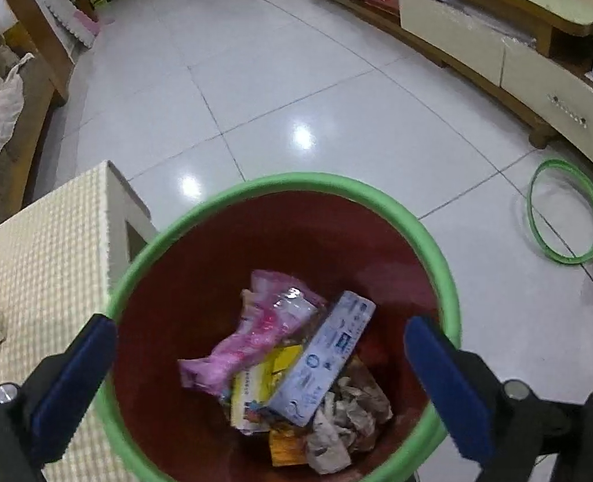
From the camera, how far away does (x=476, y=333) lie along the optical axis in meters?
0.620

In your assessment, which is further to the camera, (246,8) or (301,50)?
(246,8)

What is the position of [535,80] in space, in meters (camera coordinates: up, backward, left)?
(0.394, -0.702, -0.629)

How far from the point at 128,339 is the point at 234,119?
1.010m

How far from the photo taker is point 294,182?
0.266m

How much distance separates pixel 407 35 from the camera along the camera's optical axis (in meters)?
1.106

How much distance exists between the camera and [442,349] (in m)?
0.092

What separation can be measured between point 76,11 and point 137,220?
10.118 ft

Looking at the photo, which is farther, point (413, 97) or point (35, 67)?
point (35, 67)

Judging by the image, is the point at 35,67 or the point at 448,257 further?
the point at 35,67

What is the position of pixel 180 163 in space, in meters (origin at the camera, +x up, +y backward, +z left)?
(0.244, -1.066, 0.363)

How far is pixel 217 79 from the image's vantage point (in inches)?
51.71

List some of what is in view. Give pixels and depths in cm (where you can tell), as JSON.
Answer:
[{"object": "checked table", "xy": [61, 229], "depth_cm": 34.4}, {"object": "pink snack bag", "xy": [257, 333], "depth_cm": 33.5}, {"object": "blue-white toothpaste box", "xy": [331, 350], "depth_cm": 32.4}, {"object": "long low cabinet", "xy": [484, 25], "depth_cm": 75.1}, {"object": "green hoop", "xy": [568, 212]}]

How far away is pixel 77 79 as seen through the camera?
1813mm

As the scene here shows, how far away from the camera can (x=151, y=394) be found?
24.7 centimetres

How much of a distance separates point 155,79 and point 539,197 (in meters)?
1.602

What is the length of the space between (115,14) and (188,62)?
7.112 ft

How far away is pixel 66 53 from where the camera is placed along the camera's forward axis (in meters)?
1.898
